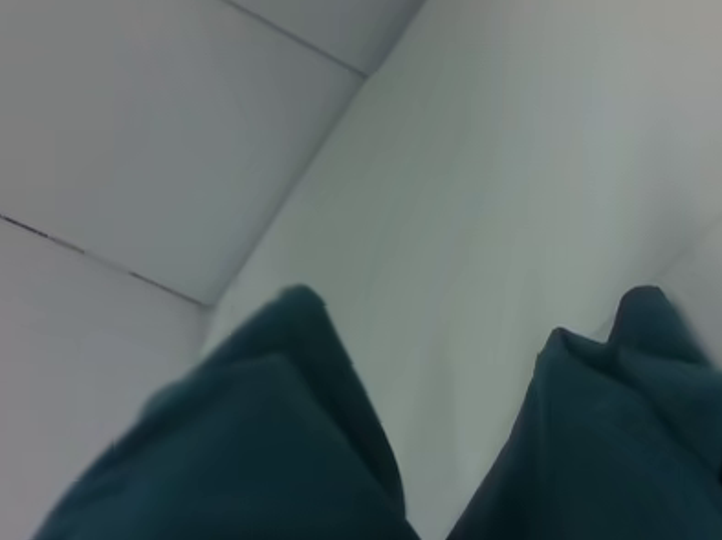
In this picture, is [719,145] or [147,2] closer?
[719,145]

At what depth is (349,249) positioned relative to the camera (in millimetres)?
909

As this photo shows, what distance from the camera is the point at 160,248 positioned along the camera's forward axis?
1.28m

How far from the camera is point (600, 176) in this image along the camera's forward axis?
541mm

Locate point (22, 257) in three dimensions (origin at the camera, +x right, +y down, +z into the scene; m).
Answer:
(-0.377, -0.014, 1.247)

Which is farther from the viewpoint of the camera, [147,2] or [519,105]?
[147,2]

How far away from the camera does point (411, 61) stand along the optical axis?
977mm

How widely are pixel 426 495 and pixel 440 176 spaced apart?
270 millimetres

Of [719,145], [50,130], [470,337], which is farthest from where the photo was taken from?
[50,130]

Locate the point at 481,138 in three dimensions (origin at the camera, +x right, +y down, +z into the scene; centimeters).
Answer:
(7.7, -8.5, 72.4)

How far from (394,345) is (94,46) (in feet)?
1.80

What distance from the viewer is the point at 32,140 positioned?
117.8 cm

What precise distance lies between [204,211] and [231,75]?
18.4 cm

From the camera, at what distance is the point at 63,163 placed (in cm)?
119.8

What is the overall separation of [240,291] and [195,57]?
276 millimetres

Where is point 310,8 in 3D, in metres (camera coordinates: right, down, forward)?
(-0.047, -0.243, 1.055)

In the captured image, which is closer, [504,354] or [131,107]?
[504,354]

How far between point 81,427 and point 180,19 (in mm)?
433

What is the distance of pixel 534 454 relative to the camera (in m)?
0.44

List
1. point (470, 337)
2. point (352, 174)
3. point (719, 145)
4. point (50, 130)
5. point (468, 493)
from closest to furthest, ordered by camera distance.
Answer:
point (719, 145)
point (468, 493)
point (470, 337)
point (352, 174)
point (50, 130)

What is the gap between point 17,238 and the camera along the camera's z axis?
125.3 centimetres

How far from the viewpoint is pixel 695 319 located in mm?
417

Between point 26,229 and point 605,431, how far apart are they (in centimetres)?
98.2
